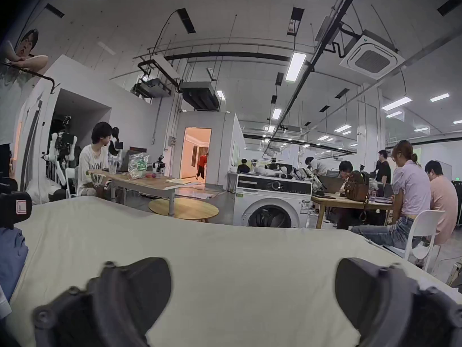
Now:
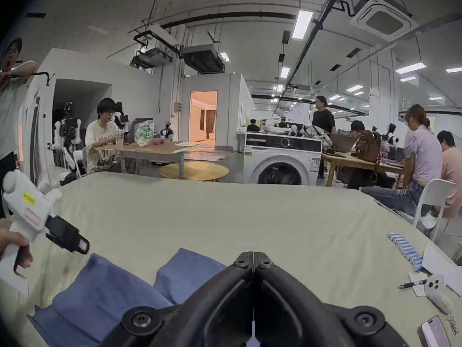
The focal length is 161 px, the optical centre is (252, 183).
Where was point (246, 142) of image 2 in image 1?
[238, 184]
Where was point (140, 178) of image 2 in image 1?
[130, 210]
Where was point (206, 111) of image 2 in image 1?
[199, 148]
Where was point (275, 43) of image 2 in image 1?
[269, 84]
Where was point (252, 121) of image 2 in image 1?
[243, 160]
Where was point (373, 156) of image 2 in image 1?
[362, 196]
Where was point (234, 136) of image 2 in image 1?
[224, 175]
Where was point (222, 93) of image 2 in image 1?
[216, 131]
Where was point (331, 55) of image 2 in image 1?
[321, 97]
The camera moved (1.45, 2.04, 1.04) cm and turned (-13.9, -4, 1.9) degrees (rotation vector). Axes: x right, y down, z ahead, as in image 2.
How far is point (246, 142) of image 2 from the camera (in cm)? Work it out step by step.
In image 1: (238, 184)
Lens distortion: small
Without the rotation = (238, 184) rotated by (13.9, 4, -1.9) degrees = (248, 145)
Shift in y = 145 - 142 = 3 px, too small to triangulate
Estimated depth ≈ 117.0 cm
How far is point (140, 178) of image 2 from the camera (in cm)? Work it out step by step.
In image 1: (130, 210)
Lens distortion: too large to triangulate
Estimated depth ≈ 86.7 cm
